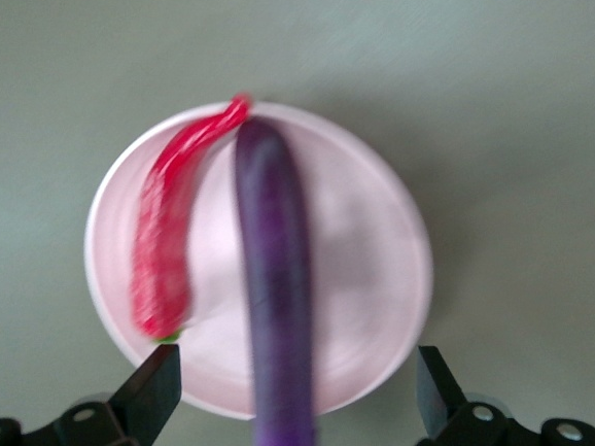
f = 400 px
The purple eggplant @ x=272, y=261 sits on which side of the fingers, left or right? left
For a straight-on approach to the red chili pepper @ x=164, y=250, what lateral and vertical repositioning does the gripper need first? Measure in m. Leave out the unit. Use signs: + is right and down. [-0.084, -0.029]
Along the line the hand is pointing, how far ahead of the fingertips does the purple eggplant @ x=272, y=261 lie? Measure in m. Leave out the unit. 0.051
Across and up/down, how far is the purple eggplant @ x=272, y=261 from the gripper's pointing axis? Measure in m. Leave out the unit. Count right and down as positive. [-0.018, -0.027]
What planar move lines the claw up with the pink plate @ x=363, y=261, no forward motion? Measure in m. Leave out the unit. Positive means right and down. [0.033, -0.021]
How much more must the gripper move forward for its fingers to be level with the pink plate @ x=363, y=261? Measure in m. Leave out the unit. 0.078
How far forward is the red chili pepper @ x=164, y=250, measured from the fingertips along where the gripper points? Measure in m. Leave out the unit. 0.070
